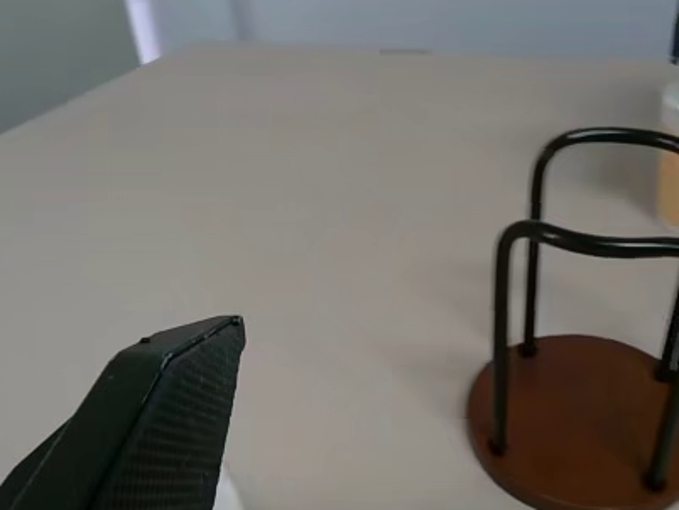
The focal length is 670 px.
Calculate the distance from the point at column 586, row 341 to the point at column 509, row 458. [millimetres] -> 79 mm
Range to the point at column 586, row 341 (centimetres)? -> 30.0 cm
